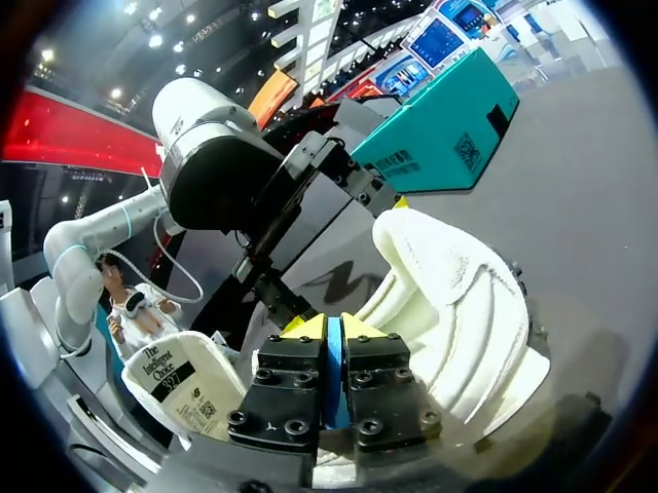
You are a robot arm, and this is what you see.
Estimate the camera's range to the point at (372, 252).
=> Approx. 38 cm
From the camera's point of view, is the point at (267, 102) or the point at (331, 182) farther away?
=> The point at (267, 102)
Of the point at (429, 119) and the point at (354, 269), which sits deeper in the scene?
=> The point at (354, 269)
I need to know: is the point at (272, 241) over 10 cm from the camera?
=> Yes
